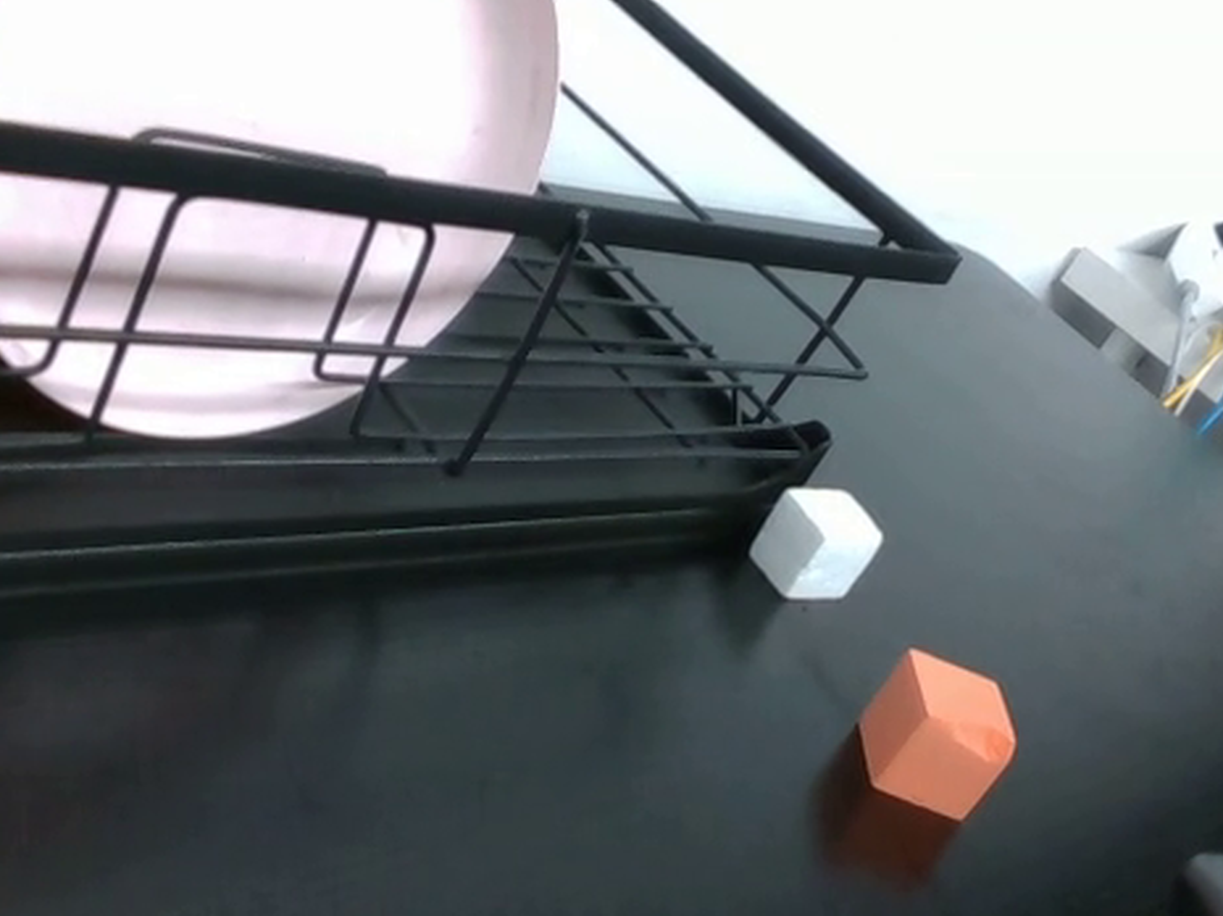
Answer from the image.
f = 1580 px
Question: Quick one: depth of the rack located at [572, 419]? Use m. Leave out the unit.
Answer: 0.627

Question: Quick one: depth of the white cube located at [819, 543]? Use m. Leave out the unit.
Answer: 0.599

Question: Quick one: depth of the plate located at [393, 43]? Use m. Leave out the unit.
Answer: 0.483

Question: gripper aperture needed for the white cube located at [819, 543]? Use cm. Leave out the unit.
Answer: 4.3

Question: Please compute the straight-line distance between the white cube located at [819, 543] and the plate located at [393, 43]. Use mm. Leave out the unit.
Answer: 235

